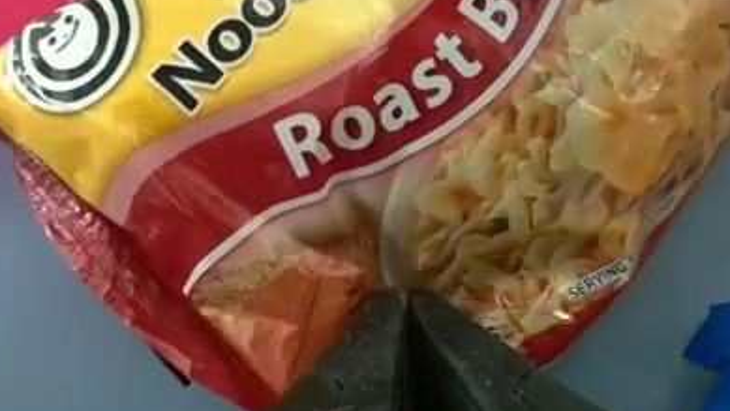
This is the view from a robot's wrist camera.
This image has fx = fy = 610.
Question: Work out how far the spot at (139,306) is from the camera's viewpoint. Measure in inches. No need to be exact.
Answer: Close to 4 in.

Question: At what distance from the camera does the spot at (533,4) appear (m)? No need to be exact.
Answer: About 0.10 m.

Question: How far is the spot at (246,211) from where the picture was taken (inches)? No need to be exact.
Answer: The depth is 4 in.

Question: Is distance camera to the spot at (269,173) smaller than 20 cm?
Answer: Yes.

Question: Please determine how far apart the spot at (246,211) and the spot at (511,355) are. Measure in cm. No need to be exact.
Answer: That's roughly 4 cm.

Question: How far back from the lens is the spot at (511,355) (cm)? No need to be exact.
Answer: The camera is 8 cm from the spot at (511,355).

